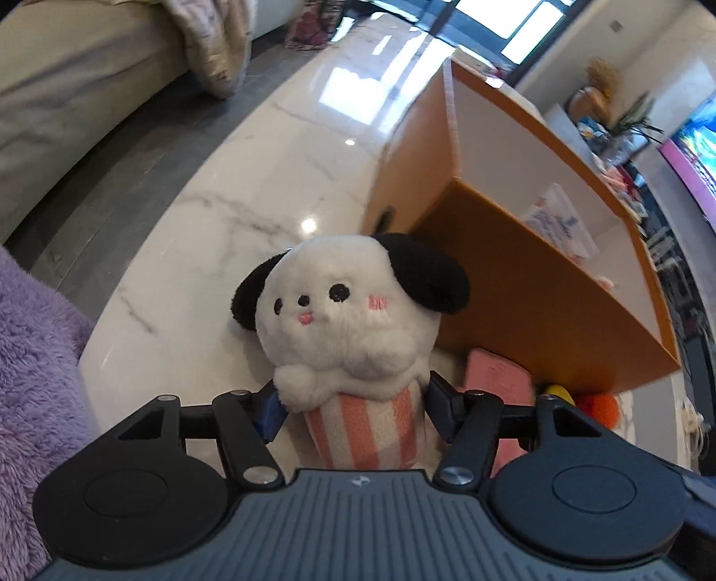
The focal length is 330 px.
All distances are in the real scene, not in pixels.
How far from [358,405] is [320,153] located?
23.5 centimetres

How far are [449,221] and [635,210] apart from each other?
1845 mm

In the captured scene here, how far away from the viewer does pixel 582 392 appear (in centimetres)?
25.5

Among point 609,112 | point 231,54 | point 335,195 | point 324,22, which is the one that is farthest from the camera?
point 609,112

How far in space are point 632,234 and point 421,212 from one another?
1.117ft

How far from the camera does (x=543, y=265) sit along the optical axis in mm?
143

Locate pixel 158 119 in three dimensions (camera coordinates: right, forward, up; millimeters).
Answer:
(-552, 684, 493)

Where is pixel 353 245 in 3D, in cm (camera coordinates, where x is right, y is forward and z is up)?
(-0.3, 12.3, 2.1)

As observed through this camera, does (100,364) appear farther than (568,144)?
No

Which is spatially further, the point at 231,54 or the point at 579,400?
the point at 231,54

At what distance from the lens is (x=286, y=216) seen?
23.2 cm

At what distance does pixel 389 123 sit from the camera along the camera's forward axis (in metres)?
0.35

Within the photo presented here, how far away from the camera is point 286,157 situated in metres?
0.26

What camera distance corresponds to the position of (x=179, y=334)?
16.7cm

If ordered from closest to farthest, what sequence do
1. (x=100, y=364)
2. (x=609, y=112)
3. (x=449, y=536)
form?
(x=449, y=536) < (x=100, y=364) < (x=609, y=112)

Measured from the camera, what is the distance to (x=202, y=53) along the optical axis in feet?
1.70

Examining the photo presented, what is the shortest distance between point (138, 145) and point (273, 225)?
71.5cm

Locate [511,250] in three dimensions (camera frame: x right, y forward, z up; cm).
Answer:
(6.8, 14.1, 2.3)

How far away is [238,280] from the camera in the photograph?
0.20 metres

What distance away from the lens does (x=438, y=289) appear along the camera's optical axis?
0.398 ft

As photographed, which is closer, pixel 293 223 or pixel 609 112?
pixel 293 223

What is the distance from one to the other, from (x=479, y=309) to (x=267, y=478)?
0.15 m

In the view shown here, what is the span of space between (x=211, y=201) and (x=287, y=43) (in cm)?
140.7
